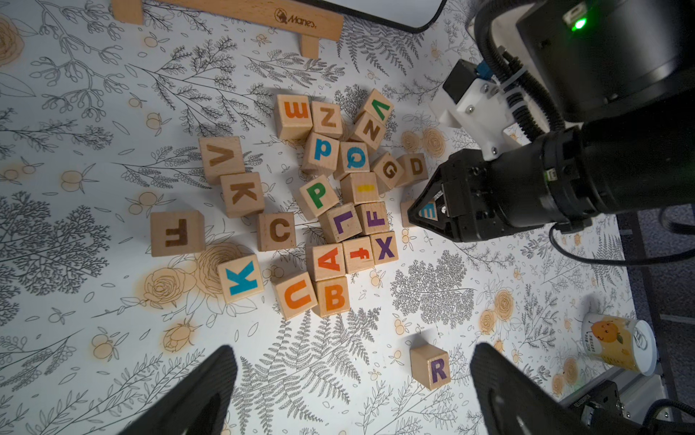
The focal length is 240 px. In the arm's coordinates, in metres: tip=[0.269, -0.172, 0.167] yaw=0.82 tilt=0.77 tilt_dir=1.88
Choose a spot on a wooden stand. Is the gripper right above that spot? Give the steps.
Wooden stand: at (290, 15)
Where the gripper would land: (288, 306)
Offset right in the picture ~ -0.014 m
Offset up in the picture ~ 0.233 m
Picture right, in the arm's axes = (cos(yaw), sin(yaw)) = (cos(0.82), sin(0.82)) = (0.682, 0.731)
Picture up, in the arm's axes = (-sin(yaw), cos(yaw)) = (-0.731, 0.682)
Move = offset right * picture right + offset up * picture up = -0.014 * (0.682, 0.731) + 0.233 * (-0.731, 0.682) = (-0.180, 0.149) m
Goal = tip + move = (0.269, -0.172) + (-0.180, 0.149) = (0.089, -0.023) m
Length of the move = sqrt((-0.180)**2 + 0.149**2) = 0.234 m
Lined up (within 0.02 m)? 0.234 >= 0.02, so no
